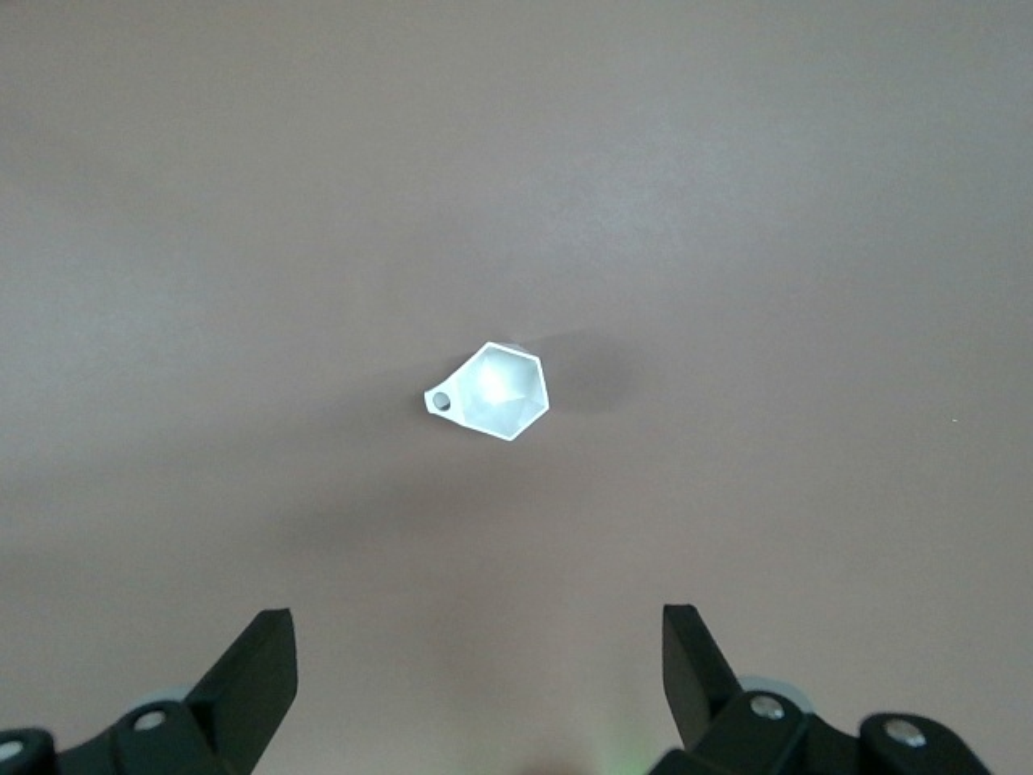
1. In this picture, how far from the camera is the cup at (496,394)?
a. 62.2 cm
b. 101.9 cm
a
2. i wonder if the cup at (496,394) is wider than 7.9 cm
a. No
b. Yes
b
